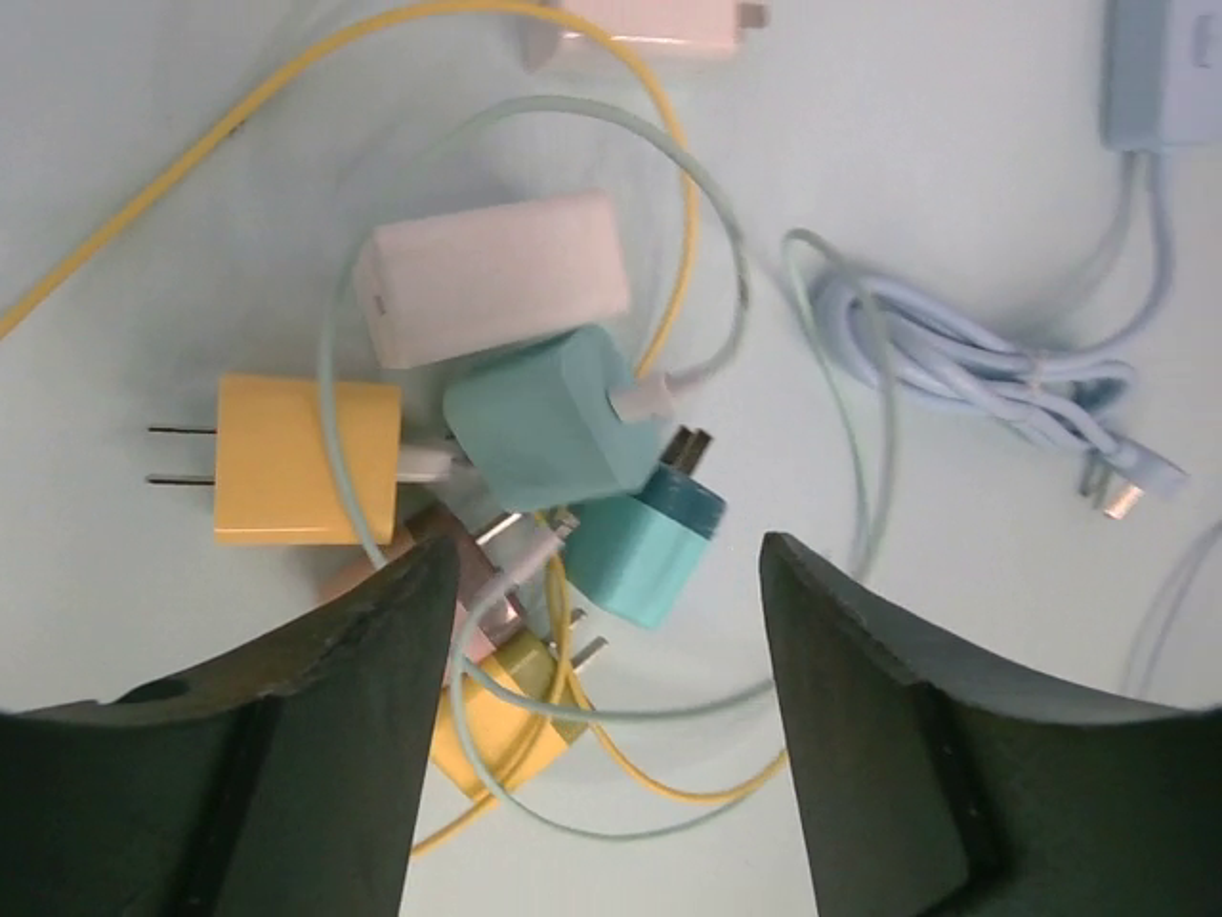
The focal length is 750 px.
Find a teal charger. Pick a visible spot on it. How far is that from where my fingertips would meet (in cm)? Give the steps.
Where the fingertips would meet: pixel (606, 545), depth ~ 14.9 cm
Teal charger: pixel (545, 425), depth ~ 18.2 cm
Forward = object depth - fingertip depth = 18.2 - 14.9 = 3.3 cm
Right of the fingertips ~ -1.5 cm
Down from the fingertips ~ -2.5 cm
Straight-line distance = sqrt(forward**2 + right**2 + down**2) = sqrt(3.3**2 + (-1.5)**2 + (-2.5)**2) = 4.4 cm
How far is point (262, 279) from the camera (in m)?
0.19
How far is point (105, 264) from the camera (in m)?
0.18
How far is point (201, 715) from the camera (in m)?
0.06
